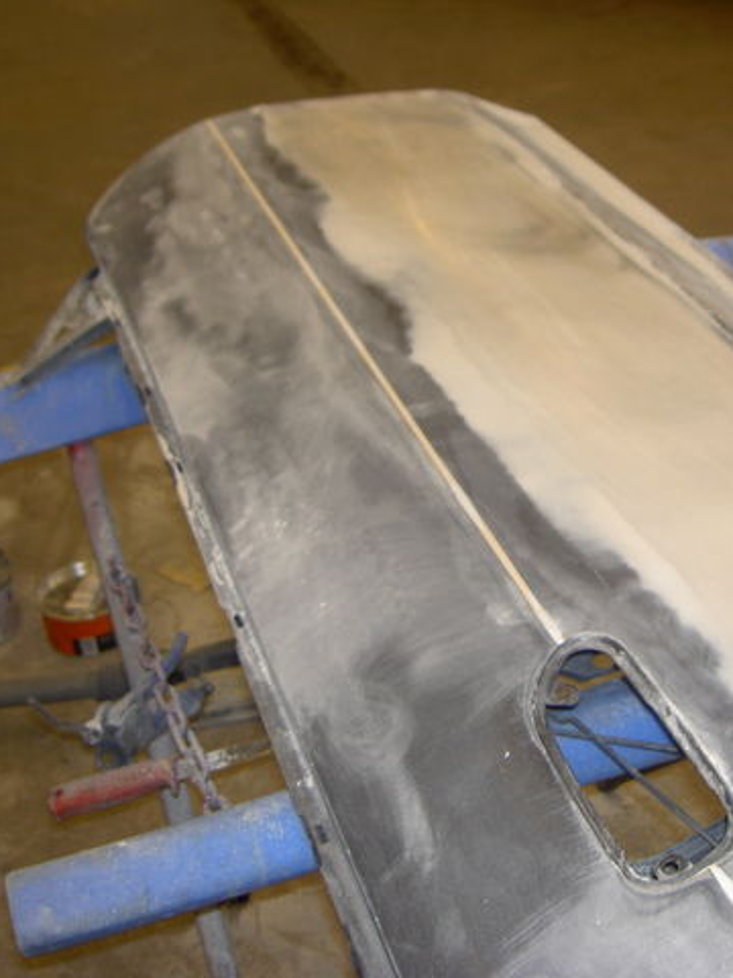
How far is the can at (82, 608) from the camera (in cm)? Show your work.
Edges: (65, 565), (92, 656)
True span ≈ 15.5 cm
Apparent span = √((92 − 65)² + (656 − 565)²) = 95 px
Focal length ≈ 1470 px
Depth = focal length × true span / apparent span = 1470 × 15.5 / 95 = 239.8 cm
